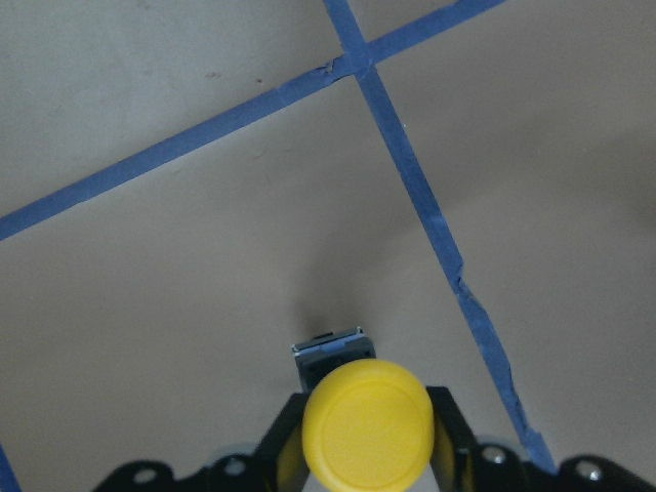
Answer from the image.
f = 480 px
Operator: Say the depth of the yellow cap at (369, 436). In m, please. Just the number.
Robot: 0.137
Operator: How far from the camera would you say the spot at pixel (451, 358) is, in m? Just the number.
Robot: 0.218
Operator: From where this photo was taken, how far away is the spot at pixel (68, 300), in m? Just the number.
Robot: 0.229
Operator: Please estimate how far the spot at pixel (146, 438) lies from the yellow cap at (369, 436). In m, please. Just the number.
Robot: 0.140
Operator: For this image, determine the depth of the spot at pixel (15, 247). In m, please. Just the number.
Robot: 0.230
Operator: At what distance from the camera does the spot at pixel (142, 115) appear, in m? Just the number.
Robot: 0.225
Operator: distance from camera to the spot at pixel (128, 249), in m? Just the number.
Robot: 0.227
